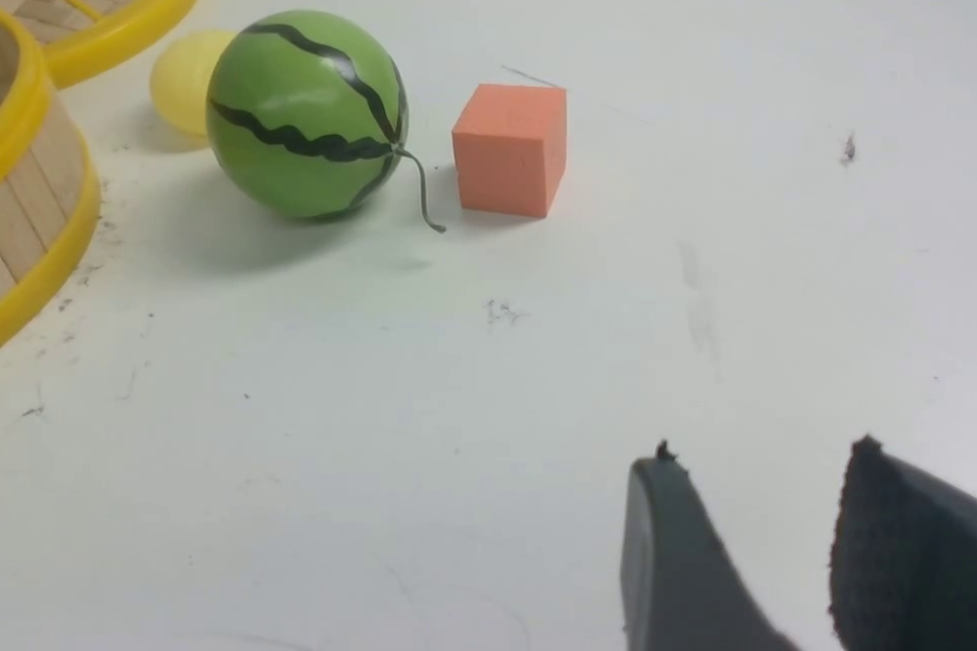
Q1. distance camera the watermelon ball at (307,100)
Give it in inches. A rough figure will do.
A1. 12 inches

Q2. How wide must the gripper open to fit around the watermelon ball at (307,100) (inches)? A rough figure will do.
A2. 3 inches

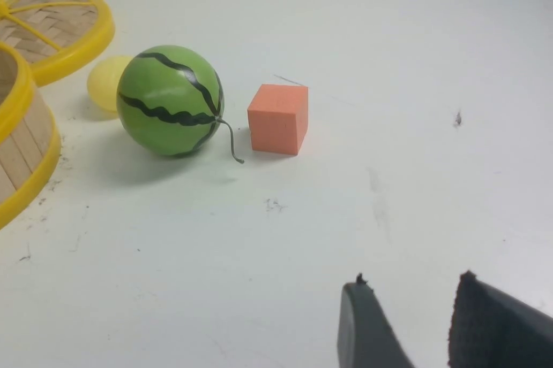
Q3. distance camera the watermelon ball at (170,94)
Give it in inches. A rough figure will do.
A3. 13 inches

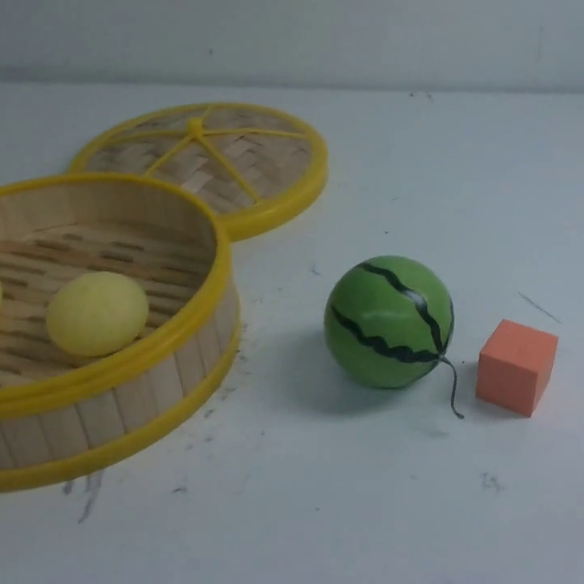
Q4. distance camera the watermelon ball at (390,305)
Give it in inches. A rough figure will do.
A4. 16 inches

